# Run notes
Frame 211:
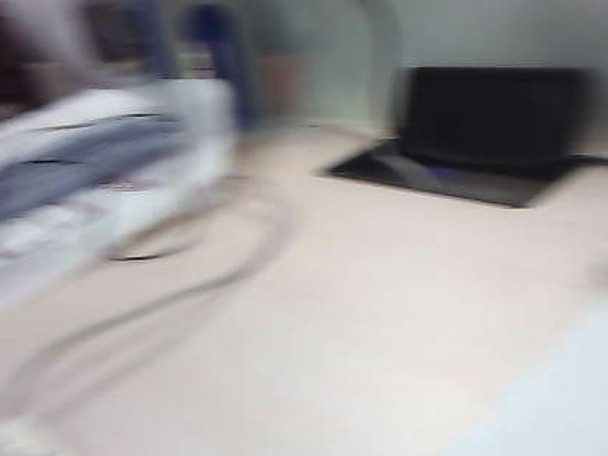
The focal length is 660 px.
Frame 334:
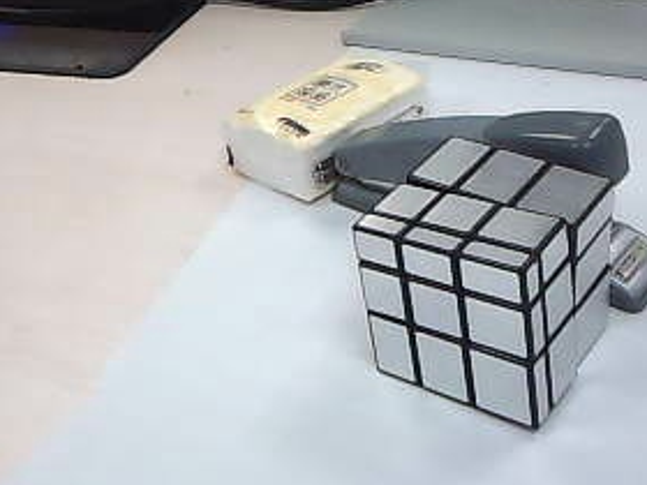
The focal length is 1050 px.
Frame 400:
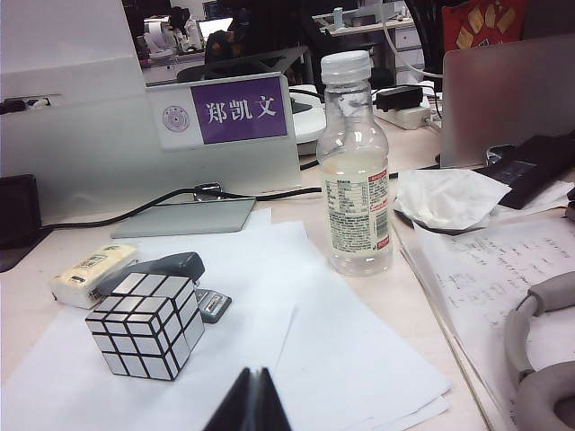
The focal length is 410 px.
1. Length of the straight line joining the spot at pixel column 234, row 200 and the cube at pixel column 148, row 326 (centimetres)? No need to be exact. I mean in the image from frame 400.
33 centimeters
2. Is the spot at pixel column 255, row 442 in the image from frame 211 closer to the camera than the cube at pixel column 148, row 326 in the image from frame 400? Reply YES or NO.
NO
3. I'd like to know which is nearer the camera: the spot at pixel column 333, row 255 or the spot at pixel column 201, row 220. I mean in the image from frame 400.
The spot at pixel column 333, row 255
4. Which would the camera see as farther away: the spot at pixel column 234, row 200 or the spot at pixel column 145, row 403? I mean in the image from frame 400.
The spot at pixel column 234, row 200
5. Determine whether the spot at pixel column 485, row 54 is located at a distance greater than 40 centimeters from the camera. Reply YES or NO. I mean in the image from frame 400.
YES
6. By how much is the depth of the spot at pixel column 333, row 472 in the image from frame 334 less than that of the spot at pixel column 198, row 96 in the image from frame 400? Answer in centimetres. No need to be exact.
24 centimeters
